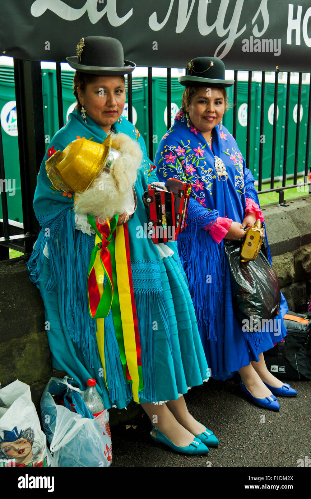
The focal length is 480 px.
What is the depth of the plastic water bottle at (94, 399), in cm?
237.1
